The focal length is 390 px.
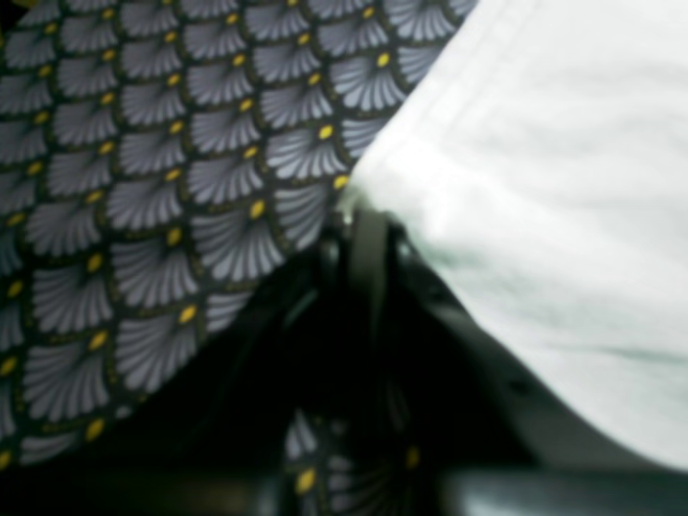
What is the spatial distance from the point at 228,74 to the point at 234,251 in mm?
71

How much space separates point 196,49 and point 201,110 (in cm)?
3.2

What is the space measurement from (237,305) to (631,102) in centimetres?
13.2

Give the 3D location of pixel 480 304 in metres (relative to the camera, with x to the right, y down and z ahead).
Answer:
(0.038, 0.013, 0.106)

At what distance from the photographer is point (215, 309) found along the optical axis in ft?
0.360

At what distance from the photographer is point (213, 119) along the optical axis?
0.446 feet

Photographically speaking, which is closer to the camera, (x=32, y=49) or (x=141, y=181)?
(x=141, y=181)

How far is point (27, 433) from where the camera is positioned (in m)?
0.103

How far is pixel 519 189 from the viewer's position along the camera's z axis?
0.110 metres

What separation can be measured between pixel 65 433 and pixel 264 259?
0.068 metres

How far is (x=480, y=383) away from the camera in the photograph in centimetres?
6.2

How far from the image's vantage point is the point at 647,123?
0.113m

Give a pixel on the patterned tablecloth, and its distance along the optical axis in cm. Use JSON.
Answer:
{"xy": [104, 216], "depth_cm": 12.7}

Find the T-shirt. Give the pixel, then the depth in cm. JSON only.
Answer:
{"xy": [590, 216], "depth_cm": 10.4}

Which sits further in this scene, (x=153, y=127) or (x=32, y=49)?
(x=32, y=49)

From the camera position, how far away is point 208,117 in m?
0.136

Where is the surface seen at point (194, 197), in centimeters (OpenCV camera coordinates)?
(-4.7, -1.9, 12.5)

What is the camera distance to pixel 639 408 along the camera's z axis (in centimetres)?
9.4

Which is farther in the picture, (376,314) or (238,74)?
(238,74)
